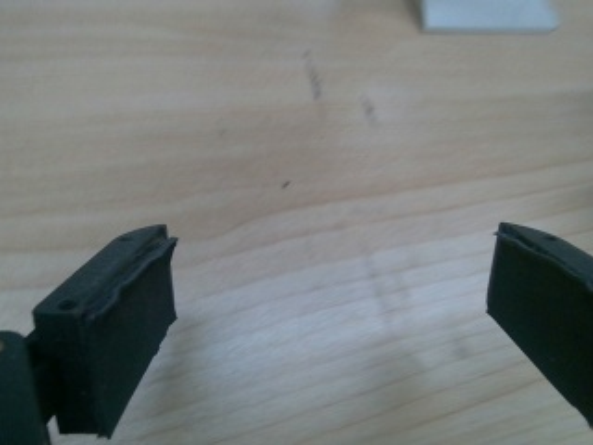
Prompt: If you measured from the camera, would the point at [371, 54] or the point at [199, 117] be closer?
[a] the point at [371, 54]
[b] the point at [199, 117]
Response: [b] the point at [199, 117]

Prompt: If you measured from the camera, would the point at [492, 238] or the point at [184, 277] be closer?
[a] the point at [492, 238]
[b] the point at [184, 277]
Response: [b] the point at [184, 277]

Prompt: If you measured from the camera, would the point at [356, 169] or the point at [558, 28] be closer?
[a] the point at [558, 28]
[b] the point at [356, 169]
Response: [b] the point at [356, 169]

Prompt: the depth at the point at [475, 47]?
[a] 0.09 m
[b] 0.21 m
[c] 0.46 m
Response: [b] 0.21 m

